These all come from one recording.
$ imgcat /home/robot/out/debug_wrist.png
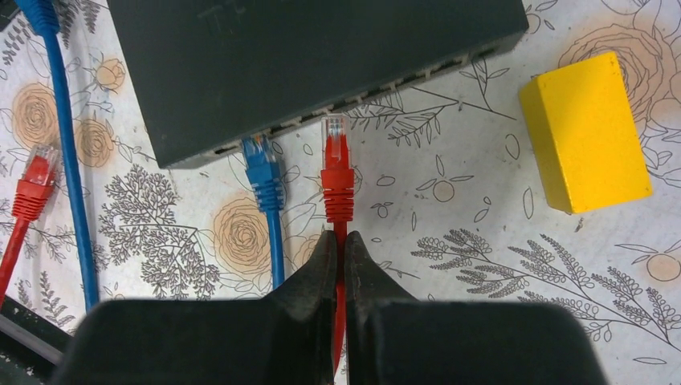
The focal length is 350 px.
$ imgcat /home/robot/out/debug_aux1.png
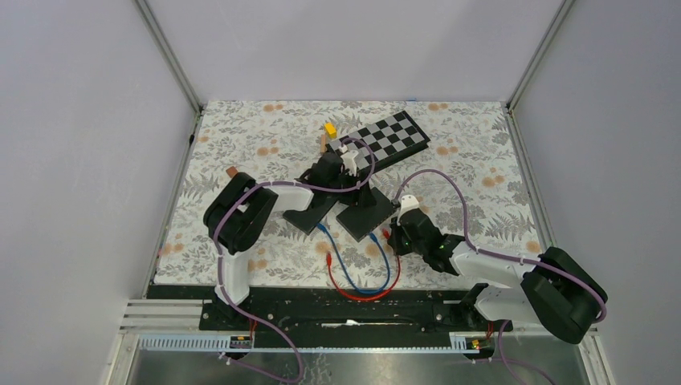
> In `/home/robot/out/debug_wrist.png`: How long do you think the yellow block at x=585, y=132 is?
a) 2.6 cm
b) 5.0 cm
b
